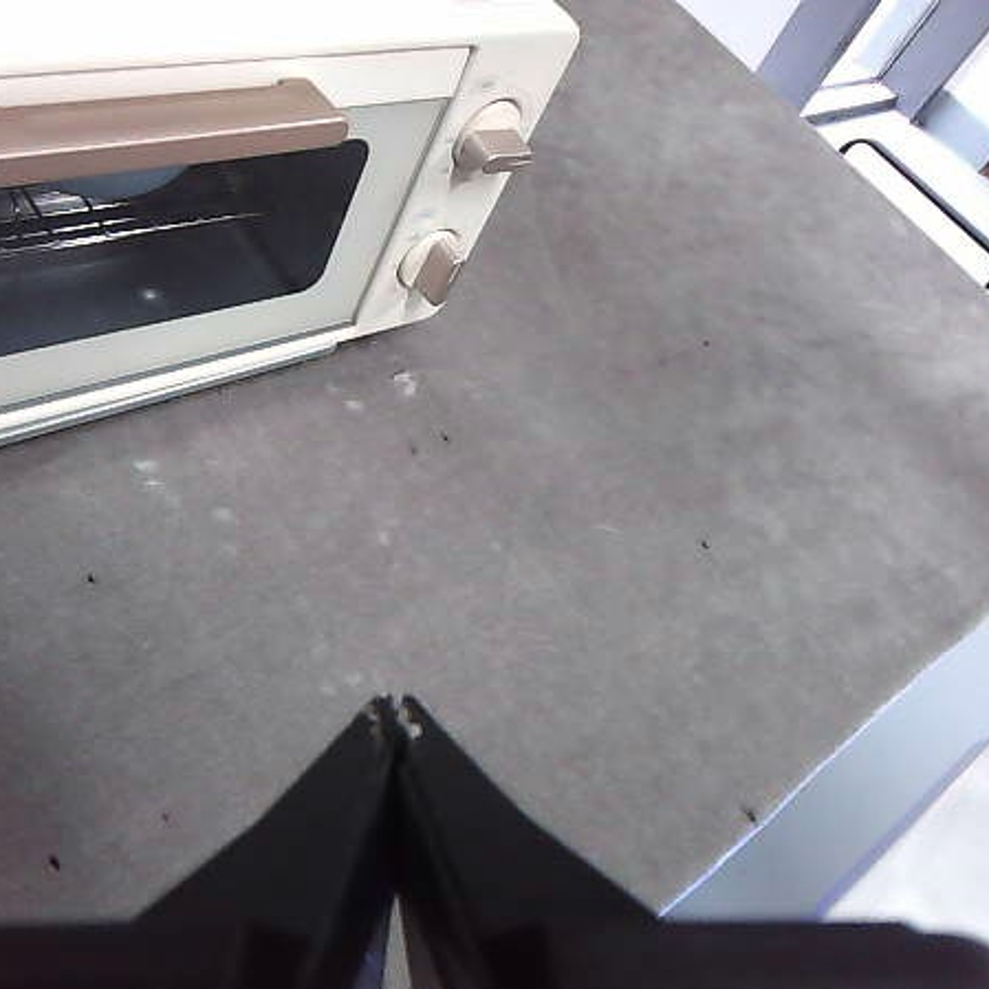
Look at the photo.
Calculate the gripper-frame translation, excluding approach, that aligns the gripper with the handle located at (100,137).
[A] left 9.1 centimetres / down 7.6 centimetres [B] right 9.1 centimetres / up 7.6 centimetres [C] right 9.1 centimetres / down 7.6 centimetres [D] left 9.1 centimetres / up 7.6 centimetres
D
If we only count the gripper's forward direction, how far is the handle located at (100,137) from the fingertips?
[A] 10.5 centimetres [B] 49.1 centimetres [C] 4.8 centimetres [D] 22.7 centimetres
D
